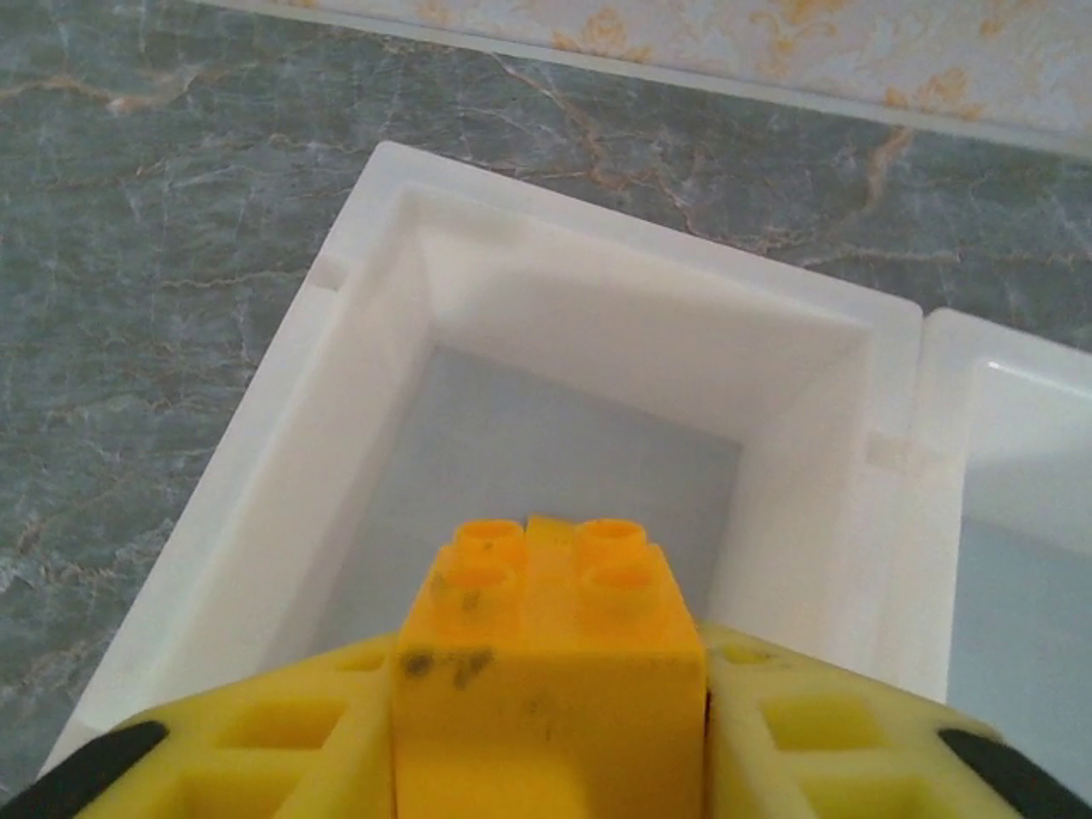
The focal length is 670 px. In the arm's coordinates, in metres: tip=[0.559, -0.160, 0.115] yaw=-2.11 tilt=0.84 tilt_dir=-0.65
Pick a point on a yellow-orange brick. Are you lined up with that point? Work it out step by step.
Yellow-orange brick: at (551, 657)
Spot straight below the gripper: (546, 659)
Error right in the picture ≈ -0.002 m
Error up in the picture ≈ 0.000 m
Picture right, in the arm's axes = (cos(yaw), sin(yaw)) = (cos(-2.11), sin(-2.11)) = (-0.513, -0.858)
Picture up, in the arm's axes = (-sin(yaw), cos(yaw)) = (0.858, -0.513)
Move = error right × picture right + error up × picture up = -0.002 × (-0.513, -0.858) + 0.000 × (0.858, -0.513) = (0.001, 0.002) m
Target = tip + move = (0.559, -0.160) + (0.001, 0.002) = (0.560, -0.158) m
Length of the move = √(0.001² + 0.002²) = 0.002 m
Lined up (within 0.02 m)? 0.002 < 0.02, so yes
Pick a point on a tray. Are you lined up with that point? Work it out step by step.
Tray: at (364, 340)
Spot straight below the gripper: (546, 659)
Error right in the picture ≈ -0.035 m
Error up in the picture ≈ 0.066 m
Picture right, in the arm's axes = (cos(yaw), sin(yaw)) = (cos(-2.11), sin(-2.11)) = (-0.513, -0.858)
Picture up, in the arm's axes = (-sin(yaw), cos(yaw)) = (0.858, -0.513)
Move = error right × picture right + error up × picture up = -0.035 × (-0.513, -0.858) + 0.066 × (0.858, -0.513) = (0.075, -0.004) m
Target = tip + move = (0.559, -0.160) + (0.075, -0.004) = (0.634, -0.164) m
Length of the move = √(0.075² + (-0.004)²) = 0.075 m
Lined up (within 0.02 m)? 0.075 ≥ 0.02, so no
